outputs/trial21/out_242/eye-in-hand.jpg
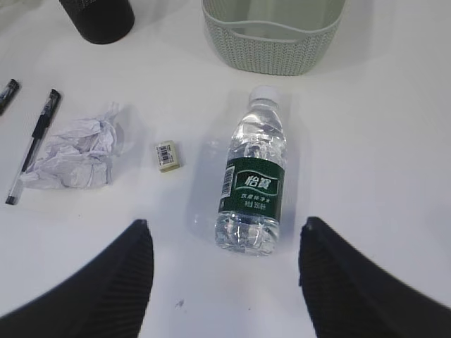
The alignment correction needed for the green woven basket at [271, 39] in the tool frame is 5.5 centimeters right and 3.5 centimeters up.
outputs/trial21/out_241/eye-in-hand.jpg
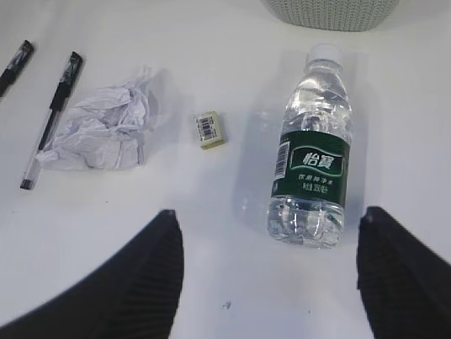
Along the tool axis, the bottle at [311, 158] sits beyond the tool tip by 18.1 centimeters.
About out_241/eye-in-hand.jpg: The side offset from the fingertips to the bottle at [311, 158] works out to 3.8 centimeters right.
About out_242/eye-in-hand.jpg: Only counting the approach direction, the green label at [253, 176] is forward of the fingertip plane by 18.3 centimeters.
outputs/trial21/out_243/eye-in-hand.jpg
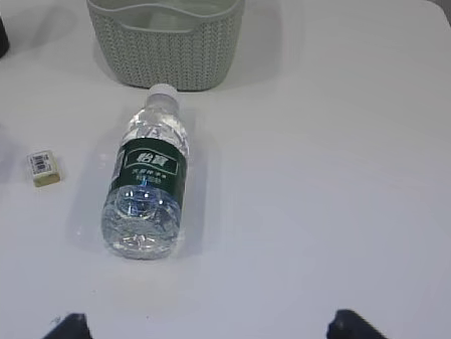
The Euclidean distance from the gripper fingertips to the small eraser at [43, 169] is 36.2 centimeters.
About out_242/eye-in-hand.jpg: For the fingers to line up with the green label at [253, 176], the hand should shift 3.1 centimeters right.
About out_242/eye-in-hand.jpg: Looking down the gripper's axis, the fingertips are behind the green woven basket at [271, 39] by 27.3 centimeters.
